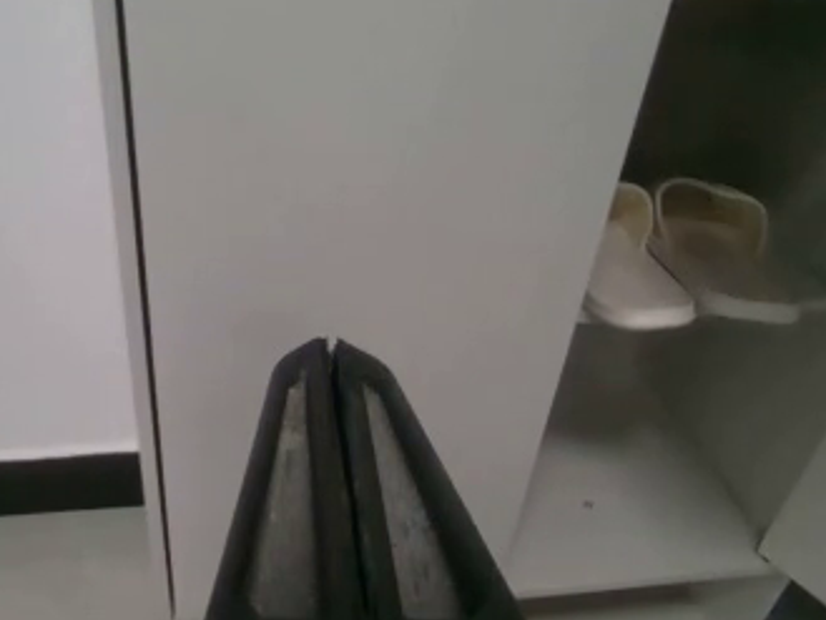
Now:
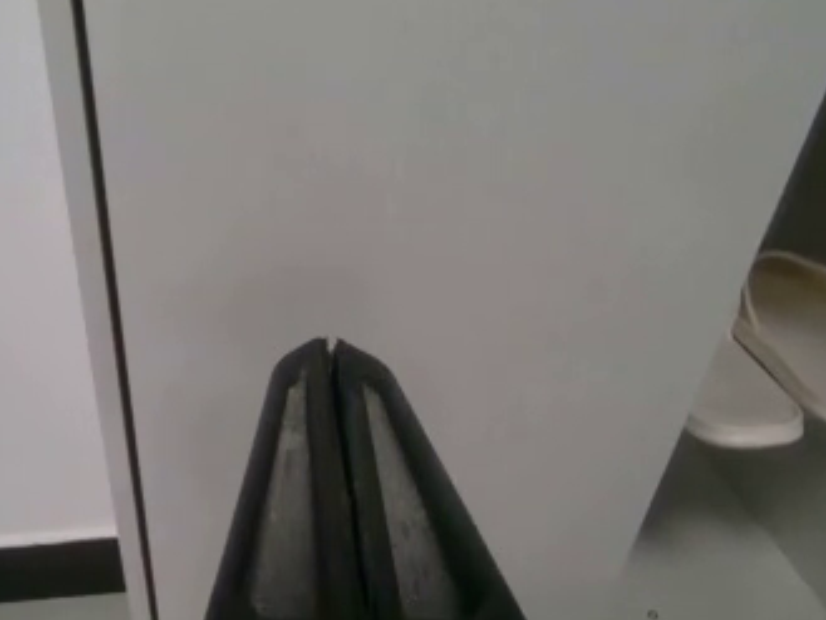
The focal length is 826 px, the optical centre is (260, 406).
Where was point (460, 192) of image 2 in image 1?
[401, 86]
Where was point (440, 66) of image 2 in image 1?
out of view
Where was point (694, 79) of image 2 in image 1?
[570, 2]
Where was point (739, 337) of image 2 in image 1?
[650, 247]
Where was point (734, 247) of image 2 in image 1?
[612, 138]
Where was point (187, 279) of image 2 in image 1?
[199, 149]
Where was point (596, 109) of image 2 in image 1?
[499, 23]
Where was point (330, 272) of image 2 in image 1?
[305, 147]
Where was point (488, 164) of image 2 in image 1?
[421, 64]
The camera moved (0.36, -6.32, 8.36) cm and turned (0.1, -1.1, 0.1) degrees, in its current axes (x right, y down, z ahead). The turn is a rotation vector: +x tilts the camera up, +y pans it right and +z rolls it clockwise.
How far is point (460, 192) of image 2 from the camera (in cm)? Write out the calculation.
Same point in image 1: (401, 86)
Lens distortion: small
Corrected for the turn = (401, 86) rotated by (-0.1, 1.1, -0.1) degrees = (417, 86)
Parallax in y = 86 - 192 = -106 px
Pixels from centre = 86 - 406 = -320 px
Depth = (focal length · move down - pixels from centre · move ahead) / parallax = (826 · (-6.32) - (-320) · 8.36) / (-106) = (-5220.32 - (-2675.2)) / (-106) = -2545.12 / (-106) = 24.0 cm
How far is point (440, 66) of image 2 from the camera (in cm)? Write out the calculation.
Same point in image 1: out of view, so can't triangulate
Depth by eye ≈ 21.5 cm
